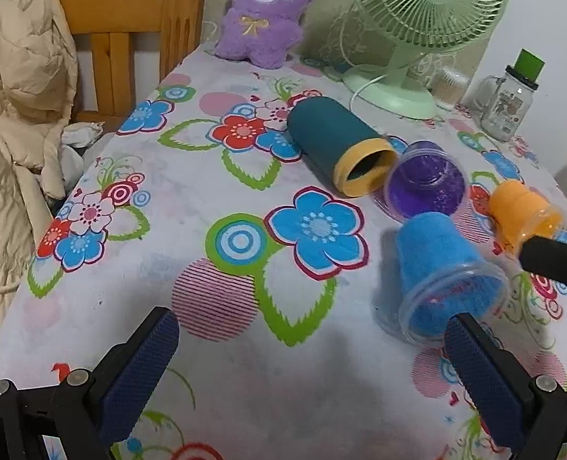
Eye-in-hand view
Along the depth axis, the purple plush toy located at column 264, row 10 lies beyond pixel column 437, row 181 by 9.5 cm.
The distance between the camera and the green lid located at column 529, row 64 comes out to 38.6 cm.
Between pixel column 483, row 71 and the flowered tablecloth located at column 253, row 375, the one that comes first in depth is the flowered tablecloth located at column 253, row 375.
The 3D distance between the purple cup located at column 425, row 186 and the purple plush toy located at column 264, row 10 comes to 35.5 cm.
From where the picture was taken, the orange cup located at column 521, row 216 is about 26.0 cm away.
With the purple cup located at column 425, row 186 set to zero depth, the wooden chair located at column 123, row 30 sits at 14.4 cm.
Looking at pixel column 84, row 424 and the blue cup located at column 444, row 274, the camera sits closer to pixel column 84, row 424.
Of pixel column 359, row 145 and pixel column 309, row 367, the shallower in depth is pixel column 309, row 367.
